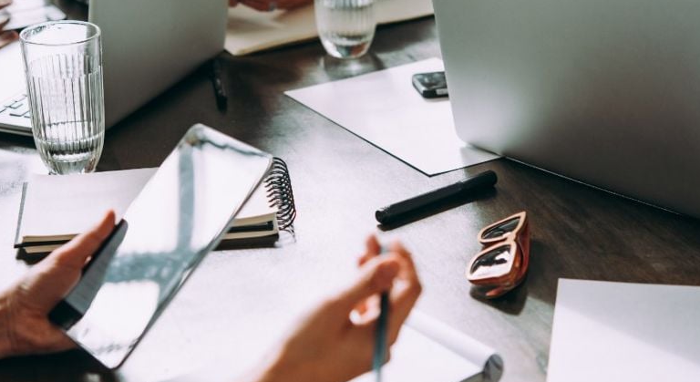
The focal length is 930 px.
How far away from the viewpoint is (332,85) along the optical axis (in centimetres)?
127

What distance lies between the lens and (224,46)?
140 cm

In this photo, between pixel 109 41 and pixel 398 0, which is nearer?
pixel 109 41

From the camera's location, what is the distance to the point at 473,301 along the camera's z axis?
829 mm

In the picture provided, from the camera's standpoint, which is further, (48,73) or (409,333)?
(48,73)

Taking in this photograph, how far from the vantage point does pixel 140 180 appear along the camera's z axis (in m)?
0.97

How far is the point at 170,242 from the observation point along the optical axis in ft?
2.60

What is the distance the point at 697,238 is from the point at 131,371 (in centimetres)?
55

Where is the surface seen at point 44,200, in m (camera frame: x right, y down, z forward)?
(-0.31, 0.01, 0.94)

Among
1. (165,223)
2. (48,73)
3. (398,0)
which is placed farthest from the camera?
(398,0)

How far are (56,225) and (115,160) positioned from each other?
0.64 feet

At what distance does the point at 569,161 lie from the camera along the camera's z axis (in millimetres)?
1014

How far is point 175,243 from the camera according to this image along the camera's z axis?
0.79 m

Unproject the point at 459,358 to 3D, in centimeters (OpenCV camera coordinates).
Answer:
(8, 13, 72)

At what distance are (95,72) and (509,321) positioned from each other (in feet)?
1.67

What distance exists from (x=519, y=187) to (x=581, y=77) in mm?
139

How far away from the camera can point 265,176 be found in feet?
2.74

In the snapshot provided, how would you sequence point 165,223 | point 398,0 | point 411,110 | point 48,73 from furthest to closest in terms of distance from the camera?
point 398,0, point 411,110, point 48,73, point 165,223

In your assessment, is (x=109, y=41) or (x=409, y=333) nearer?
(x=409, y=333)

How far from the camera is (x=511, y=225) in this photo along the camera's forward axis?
2.93 ft

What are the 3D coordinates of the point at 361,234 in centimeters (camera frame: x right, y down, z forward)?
(1, 4, 93)

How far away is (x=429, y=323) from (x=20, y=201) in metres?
0.49

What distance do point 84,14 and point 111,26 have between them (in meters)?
0.48
